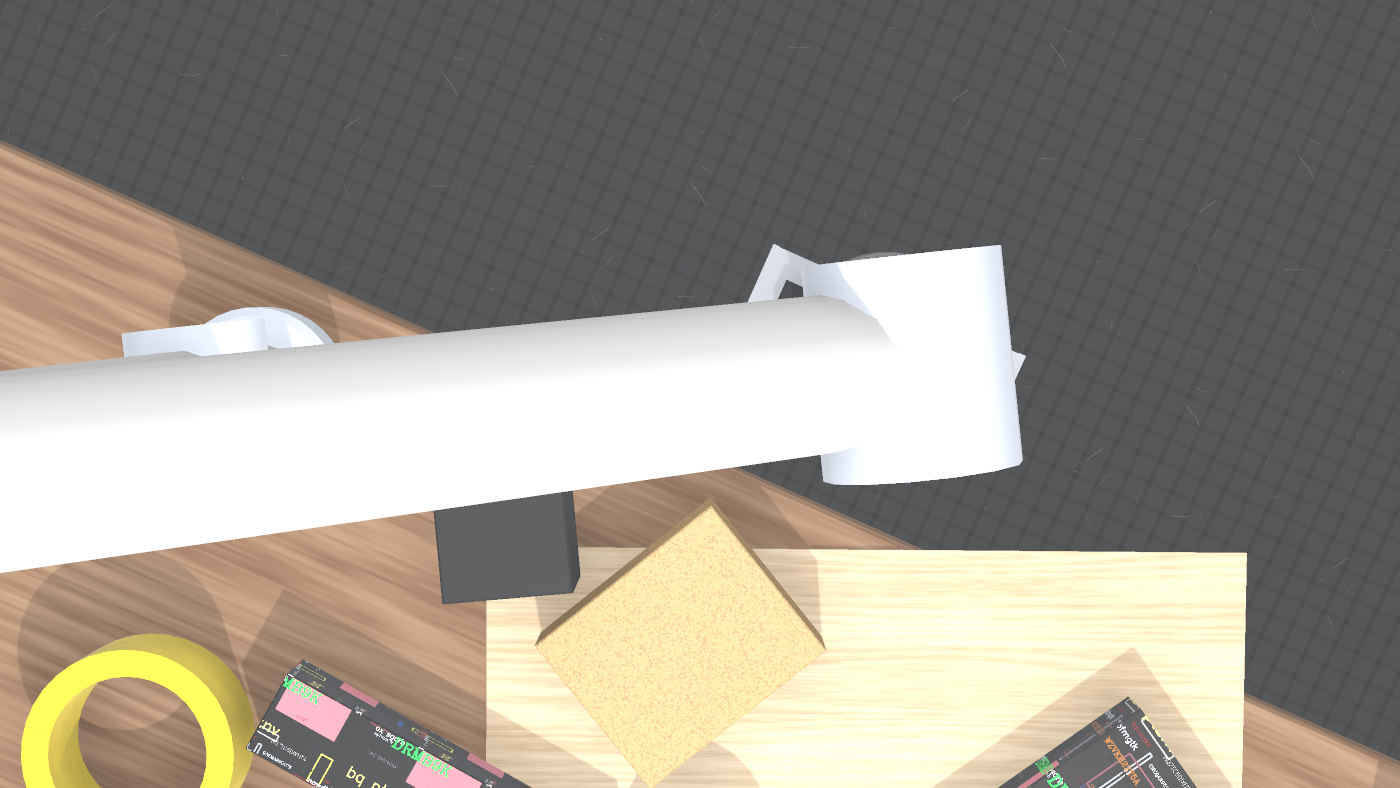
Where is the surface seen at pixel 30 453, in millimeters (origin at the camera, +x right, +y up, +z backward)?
(-156, -14, -487)

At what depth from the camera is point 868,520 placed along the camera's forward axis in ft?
6.256

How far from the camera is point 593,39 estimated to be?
1886 millimetres

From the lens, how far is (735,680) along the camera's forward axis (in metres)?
1.002

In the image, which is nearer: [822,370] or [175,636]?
[822,370]

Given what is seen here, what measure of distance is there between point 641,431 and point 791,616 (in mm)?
446

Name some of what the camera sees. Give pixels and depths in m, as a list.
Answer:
- box (680, 643): 1.002 m

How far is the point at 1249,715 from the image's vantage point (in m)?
1.048

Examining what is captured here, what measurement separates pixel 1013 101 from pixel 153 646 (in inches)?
43.35

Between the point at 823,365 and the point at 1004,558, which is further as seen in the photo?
the point at 1004,558

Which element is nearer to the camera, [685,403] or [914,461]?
[685,403]

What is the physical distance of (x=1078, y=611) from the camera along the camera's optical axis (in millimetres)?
1043

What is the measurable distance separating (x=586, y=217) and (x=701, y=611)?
36.89 inches

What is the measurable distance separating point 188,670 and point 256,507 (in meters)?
0.509

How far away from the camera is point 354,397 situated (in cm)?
52.9

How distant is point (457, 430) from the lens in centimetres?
54.1

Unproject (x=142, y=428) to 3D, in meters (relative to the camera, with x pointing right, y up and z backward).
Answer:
(-0.134, -0.008, -0.501)

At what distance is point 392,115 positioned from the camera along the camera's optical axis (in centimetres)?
189.0
